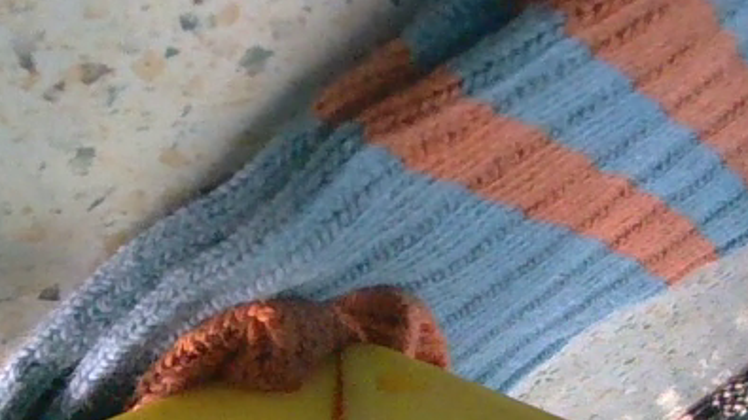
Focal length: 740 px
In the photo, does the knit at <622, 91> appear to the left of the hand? no
